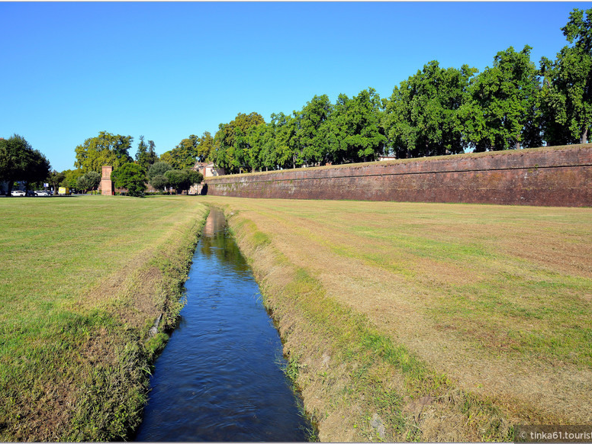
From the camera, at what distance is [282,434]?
5.24 m

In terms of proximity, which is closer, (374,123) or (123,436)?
(123,436)

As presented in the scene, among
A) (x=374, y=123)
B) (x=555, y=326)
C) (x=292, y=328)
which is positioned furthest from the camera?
(x=374, y=123)

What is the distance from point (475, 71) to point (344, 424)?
175 ft

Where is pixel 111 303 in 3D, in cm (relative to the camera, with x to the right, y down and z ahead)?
(-358, 157, 736)

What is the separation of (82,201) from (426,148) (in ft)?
147

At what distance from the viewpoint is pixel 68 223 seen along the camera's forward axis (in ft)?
63.9

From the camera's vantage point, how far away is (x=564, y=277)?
899cm

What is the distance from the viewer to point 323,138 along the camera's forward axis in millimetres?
66573

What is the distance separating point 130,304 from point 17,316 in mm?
2093

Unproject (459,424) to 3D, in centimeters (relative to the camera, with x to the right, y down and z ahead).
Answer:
(172, 213, 408)

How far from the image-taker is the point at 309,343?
7019 millimetres

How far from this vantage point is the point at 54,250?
1174cm

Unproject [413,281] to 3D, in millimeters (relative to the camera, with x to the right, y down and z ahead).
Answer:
(2692, 1361, 8927)

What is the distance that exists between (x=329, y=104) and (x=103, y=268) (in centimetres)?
6520

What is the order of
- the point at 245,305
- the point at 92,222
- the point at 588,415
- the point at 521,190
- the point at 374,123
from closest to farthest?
the point at 588,415, the point at 245,305, the point at 92,222, the point at 521,190, the point at 374,123

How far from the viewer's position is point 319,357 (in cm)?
649

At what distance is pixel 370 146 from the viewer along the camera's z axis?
60.2 m

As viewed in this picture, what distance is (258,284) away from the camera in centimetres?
1282

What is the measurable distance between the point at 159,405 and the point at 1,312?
10.2 ft

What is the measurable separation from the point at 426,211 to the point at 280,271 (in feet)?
63.9

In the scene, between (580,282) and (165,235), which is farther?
(165,235)
